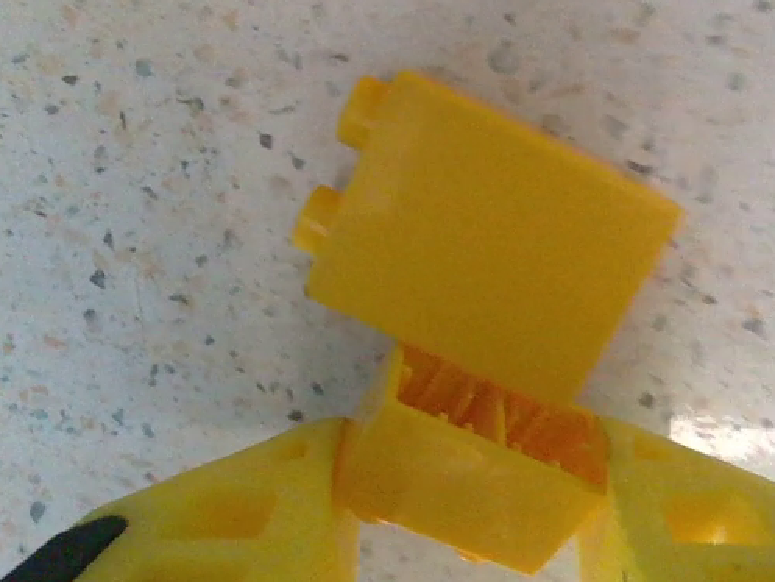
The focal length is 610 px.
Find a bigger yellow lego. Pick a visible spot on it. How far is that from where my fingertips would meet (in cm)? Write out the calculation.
Where the fingertips would meet: pixel (468, 456), depth ≈ 9.3 cm
Bigger yellow lego: pixel (499, 250), depth ≈ 7.5 cm
Forward = object depth − fingertip depth = 7.5 − 9.3 = -1.8 cm
Right of the fingertips ≈ 0.4 cm
Down from the fingertips ≈ -3.2 cm
Straight-line distance = √(forward² + right² + down²) = √((-1.8)² + 0.4² + (-3.2)²) = 3.7 cm
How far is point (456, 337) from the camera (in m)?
0.08
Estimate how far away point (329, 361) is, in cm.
9.8
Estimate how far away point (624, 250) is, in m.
0.07
